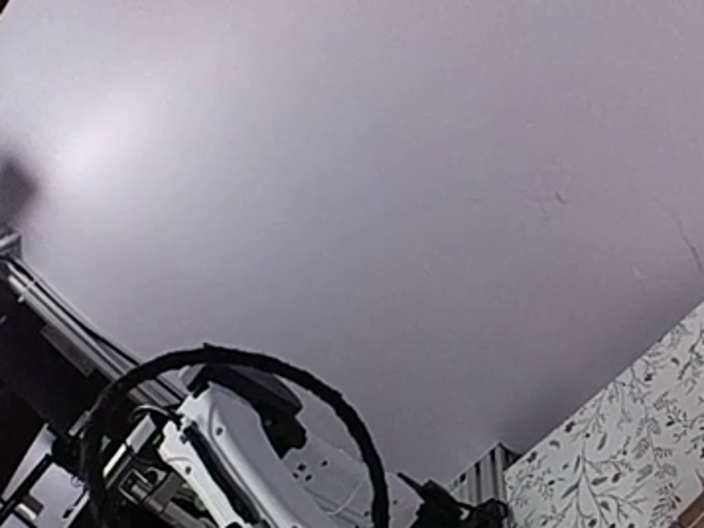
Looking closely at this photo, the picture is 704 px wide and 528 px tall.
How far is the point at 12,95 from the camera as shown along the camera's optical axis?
85.2 cm

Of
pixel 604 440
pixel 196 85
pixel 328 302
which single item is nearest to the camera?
pixel 604 440

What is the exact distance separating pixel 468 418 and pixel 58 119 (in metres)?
0.698

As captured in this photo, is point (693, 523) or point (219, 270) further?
point (219, 270)

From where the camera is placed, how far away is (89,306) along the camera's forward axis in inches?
36.57

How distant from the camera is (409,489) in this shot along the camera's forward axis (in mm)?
747

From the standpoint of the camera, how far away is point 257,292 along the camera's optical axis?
34.76 inches

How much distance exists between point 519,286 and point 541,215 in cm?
9.5

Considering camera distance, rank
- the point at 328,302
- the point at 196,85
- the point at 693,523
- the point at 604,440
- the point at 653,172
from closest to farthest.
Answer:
1. the point at 693,523
2. the point at 604,440
3. the point at 653,172
4. the point at 196,85
5. the point at 328,302

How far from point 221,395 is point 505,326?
503mm

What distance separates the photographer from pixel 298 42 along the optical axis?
78.2cm

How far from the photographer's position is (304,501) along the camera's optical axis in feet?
1.210

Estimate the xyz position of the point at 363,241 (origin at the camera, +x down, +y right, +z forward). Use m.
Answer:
(-0.028, 0.015, 0.843)

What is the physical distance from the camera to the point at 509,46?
74.7 centimetres

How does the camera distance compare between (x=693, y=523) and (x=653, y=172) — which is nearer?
(x=693, y=523)

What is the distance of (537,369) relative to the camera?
85.9cm

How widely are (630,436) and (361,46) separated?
21.28 inches

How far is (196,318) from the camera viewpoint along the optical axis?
2.979ft

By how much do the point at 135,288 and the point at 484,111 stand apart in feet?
1.704

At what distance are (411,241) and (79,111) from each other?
47.6 centimetres

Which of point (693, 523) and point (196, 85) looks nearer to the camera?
point (693, 523)

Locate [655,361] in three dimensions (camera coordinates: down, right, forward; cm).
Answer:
(11.2, 35.6, 72.9)

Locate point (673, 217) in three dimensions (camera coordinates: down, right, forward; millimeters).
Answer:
(-64, 397, 772)
